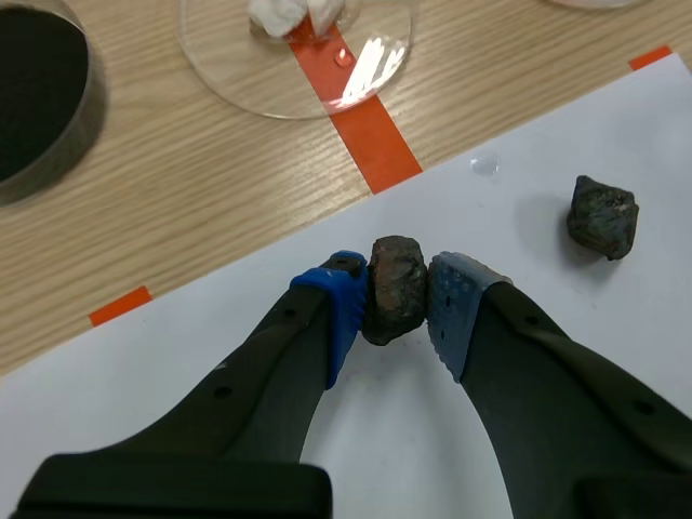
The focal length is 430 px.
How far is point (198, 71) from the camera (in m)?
0.158
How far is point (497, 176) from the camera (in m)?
0.152
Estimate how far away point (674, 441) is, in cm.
6.1
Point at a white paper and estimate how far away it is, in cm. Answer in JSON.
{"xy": [397, 435], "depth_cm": 13.1}
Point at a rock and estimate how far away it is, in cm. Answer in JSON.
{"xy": [601, 218], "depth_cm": 13.2}
